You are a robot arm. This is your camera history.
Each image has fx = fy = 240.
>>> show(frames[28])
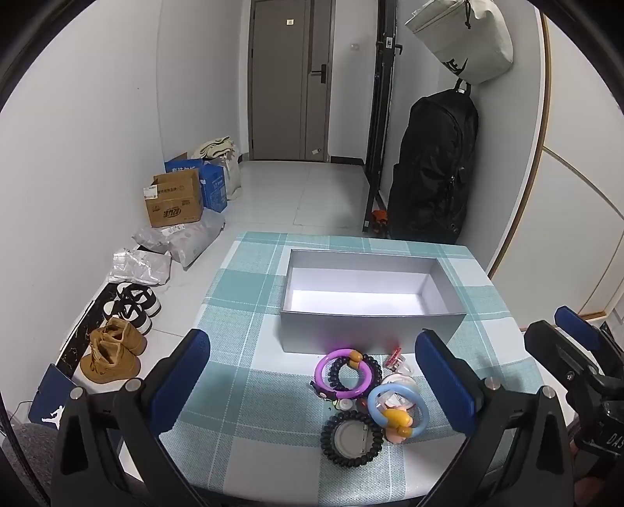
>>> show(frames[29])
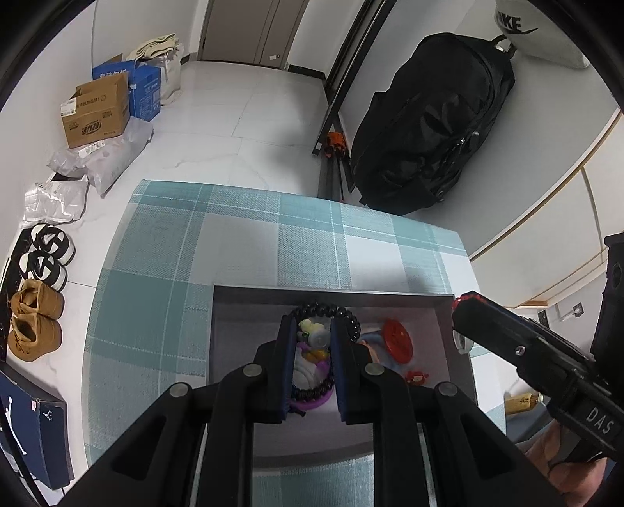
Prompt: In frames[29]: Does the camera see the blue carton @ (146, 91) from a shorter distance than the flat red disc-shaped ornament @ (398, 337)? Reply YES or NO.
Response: NO

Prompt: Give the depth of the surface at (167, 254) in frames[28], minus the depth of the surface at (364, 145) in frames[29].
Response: 475 mm

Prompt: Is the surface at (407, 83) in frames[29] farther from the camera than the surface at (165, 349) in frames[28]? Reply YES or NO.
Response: NO

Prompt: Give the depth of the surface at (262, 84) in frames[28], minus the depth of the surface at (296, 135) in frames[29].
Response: 816 mm

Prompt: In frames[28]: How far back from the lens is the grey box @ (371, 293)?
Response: 307 mm

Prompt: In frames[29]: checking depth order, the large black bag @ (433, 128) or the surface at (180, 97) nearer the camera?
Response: the large black bag @ (433, 128)

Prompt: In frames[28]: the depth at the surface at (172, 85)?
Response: 907 mm

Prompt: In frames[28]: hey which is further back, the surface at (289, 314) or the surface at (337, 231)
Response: the surface at (337, 231)

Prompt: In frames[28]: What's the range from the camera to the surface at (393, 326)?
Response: 205 mm

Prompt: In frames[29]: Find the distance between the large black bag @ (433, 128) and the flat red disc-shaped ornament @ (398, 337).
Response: 346 mm

